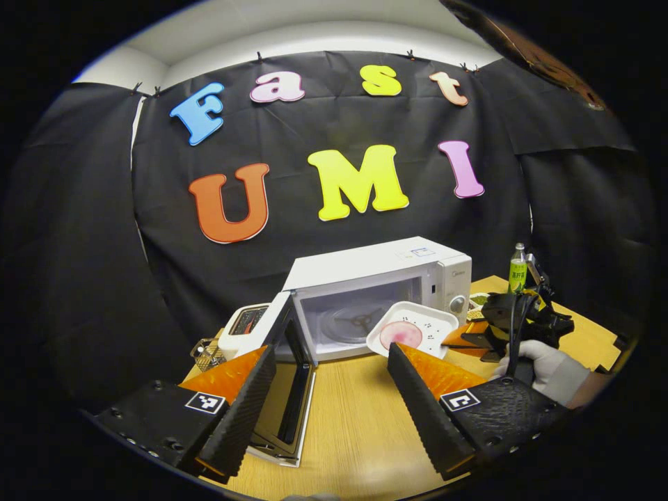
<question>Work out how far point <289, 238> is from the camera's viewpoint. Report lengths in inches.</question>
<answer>The camera is 29.3in from point <289, 238>.</answer>
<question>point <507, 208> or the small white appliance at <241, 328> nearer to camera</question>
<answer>Going with the small white appliance at <241, 328>.</answer>
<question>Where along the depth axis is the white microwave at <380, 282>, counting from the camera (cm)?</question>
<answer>Approximately 41.0cm.</answer>
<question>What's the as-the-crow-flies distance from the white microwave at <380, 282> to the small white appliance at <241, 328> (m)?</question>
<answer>Approximately 0.313m.</answer>
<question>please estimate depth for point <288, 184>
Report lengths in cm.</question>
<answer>Around 72.4cm.</answer>
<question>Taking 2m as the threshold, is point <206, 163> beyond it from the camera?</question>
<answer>Nope.</answer>
